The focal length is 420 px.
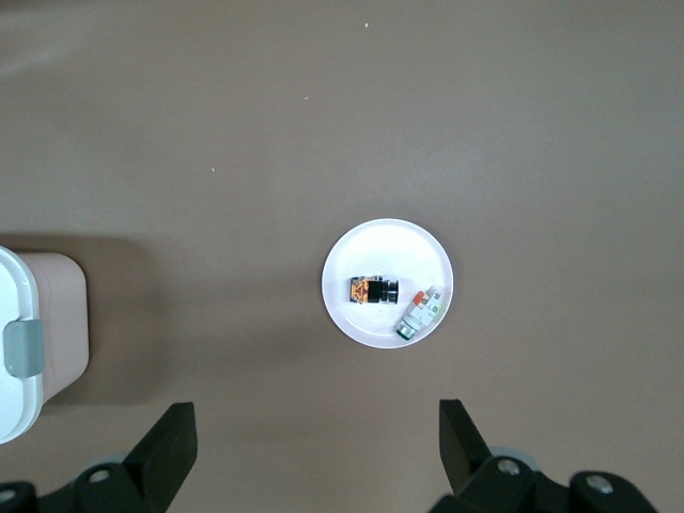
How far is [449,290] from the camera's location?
0.585 metres

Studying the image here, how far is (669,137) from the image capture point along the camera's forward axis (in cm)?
56.8

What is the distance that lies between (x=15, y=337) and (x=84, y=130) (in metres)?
0.305

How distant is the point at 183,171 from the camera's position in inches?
23.42

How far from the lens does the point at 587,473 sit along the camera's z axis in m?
0.099

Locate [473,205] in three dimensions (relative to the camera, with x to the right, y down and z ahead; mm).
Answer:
(184, -74, 585)

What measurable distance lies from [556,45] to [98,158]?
0.666 meters

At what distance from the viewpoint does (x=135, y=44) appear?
0.581 meters

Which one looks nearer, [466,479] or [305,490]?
[466,479]

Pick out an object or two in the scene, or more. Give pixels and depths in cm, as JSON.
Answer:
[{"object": "small white plate", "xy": [386, 245], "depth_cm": 59.1}, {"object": "orange switch", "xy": [373, 290], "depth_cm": 57.2}, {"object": "handle", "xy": [20, 353], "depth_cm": 46.0}]

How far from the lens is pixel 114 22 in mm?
579

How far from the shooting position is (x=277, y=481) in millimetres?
632

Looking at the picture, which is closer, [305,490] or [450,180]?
[450,180]

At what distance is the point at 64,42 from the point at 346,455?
2.394 ft

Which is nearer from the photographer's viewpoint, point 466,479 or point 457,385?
point 466,479

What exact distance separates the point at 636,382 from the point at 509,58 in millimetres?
500

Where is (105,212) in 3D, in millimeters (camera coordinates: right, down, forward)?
(-352, -68, 604)

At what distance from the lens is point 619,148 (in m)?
0.571
